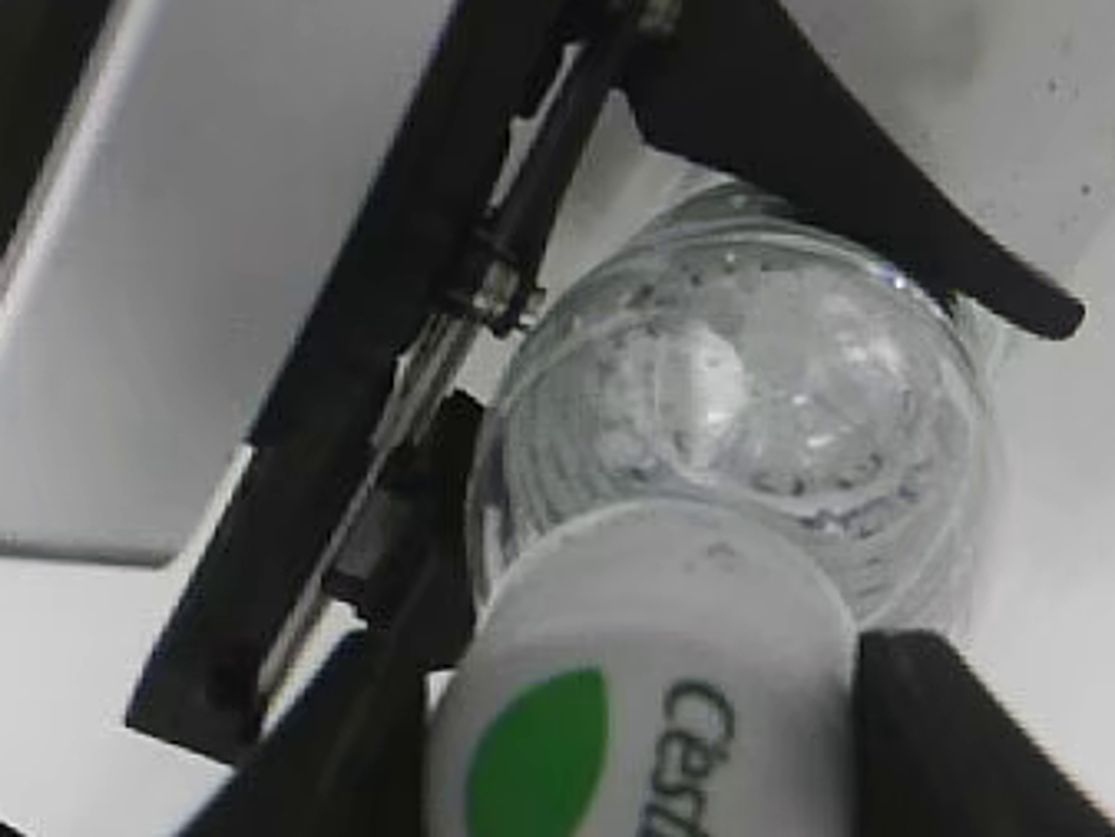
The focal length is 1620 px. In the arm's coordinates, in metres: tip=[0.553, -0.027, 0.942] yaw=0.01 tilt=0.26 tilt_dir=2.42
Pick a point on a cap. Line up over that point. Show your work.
Cap: pixel (640, 802)
Spot straight below the gripper: (648, 753)
Gap right in the picture ≈ 0.002 m
Gap up in the picture ≈ 0.002 m
Picture right, in the arm's axes = (cos(yaw), sin(yaw)) = (cos(0.01), sin(0.01)) = (1.000, 0.010)
Picture up, in the arm's axes = (-sin(yaw), cos(yaw)) = (-0.010, 1.000)
Move = gap right * picture right + gap up * picture up = 0.002 * (1.000, 0.010) + 0.002 * (-0.010, 1.000) = (0.002, 0.002) m
Goal = tip + move = (0.553, -0.027) + (0.002, 0.002) = (0.555, -0.025) m
Length of the move = sqrt(0.002^2 + 0.002^2) = 0.003 m
Lined up already (within 0.02 m)? 0.003 < 0.02, so yes
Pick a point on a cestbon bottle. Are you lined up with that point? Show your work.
Cestbon bottle: pixel (739, 425)
Spot straight below the gripper: (648, 753)
Gap right in the picture ≈ 0.000 m
Gap up in the picture ≈ 0.010 m
Picture right, in the arm's axes = (cos(yaw), sin(yaw)) = (cos(0.01), sin(0.01)) = (1.000, 0.010)
Picture up, in the arm's axes = (-sin(yaw), cos(yaw)) = (-0.010, 1.000)
Move = gap right * picture right + gap up * picture up = 0.000 * (1.000, 0.010) + 0.010 * (-0.010, 1.000) = (0.000, 0.010) m
Goal = tip + move = (0.553, -0.027) + (0.000, 0.010) = (0.553, -0.017) m
Length of the move = sqrt(0.000^2 + 0.010^2) = 0.010 m
Lined up (within 0.02 m)? 0.010 < 0.02, so yes
